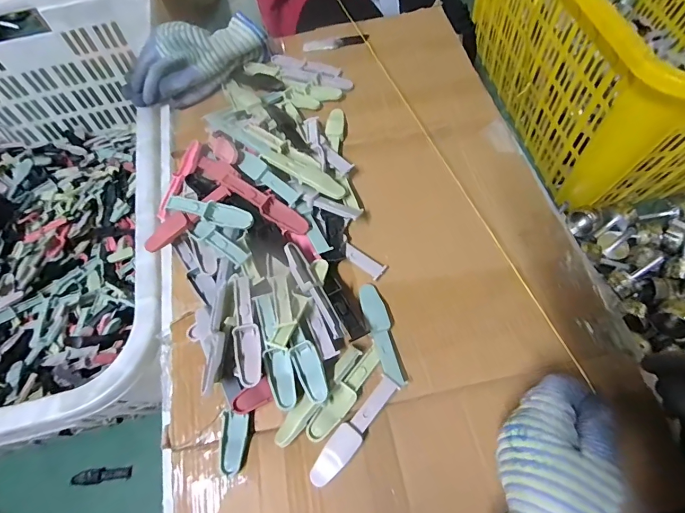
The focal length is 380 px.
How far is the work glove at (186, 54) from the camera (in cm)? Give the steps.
Endpoints: (126, 74), (267, 55)
Actual size ≈ 19.6 cm
Apparent size = √((267 - 126)² + (74 - 55)²) = 142 px
Depth = focal length · actual size / apparent size = 380 · 19.6 / 142 = 52.5 cm
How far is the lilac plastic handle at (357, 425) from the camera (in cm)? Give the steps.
Endpoints: (392, 380), (313, 485)
Actual size ≈ 11.4 cm
Apparent size = √((392 - 313)² + (485 - 380)²) = 131 px
Depth = focal length · actual size / apparent size = 380 · 11.4 / 131 = 33.1 cm
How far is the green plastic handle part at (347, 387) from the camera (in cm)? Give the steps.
Endpoints: (376, 350), (311, 440)
Actual size ≈ 10.1 cm
Apparent size = √((376 - 311)² + (440 - 350)²) = 111 px
Depth = focal length · actual size / apparent size = 380 · 10.1 / 111 = 34.6 cm
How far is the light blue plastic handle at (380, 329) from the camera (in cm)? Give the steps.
Endpoints: (366, 284), (401, 387)
Actual size ≈ 10.6 cm
Apparent size = √((401 - 366)² + (387 - 284)²) = 109 px
Depth = focal length · actual size / apparent size = 380 · 10.6 / 109 = 37.0 cm
